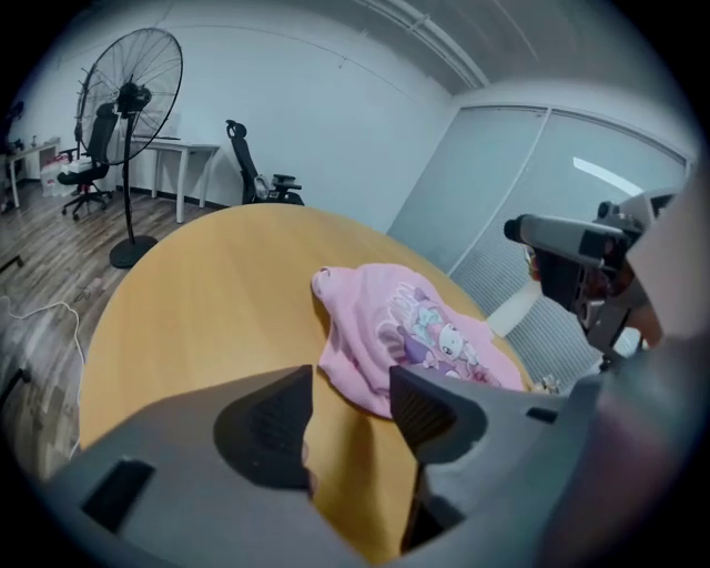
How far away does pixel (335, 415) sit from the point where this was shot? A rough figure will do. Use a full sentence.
Along the camera's viewing axis, pixel (335, 415) is 0.11 meters out.

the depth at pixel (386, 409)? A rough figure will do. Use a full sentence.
Looking through the camera, pixel (386, 409) is about 0.12 meters away.

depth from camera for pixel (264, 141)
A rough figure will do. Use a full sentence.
Pixel (264, 141) is at a depth of 1.32 meters.

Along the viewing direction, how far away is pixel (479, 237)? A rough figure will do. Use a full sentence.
Pixel (479, 237) lies at roughly 1.05 meters from the camera.

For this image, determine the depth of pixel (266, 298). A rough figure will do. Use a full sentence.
From where the picture was taken, pixel (266, 298) is about 0.17 meters away.

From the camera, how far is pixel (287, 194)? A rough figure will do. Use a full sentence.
From the lens, pixel (287, 194) is about 1.57 meters away.

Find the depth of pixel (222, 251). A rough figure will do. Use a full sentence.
From the lens, pixel (222, 251) is about 0.19 meters away.

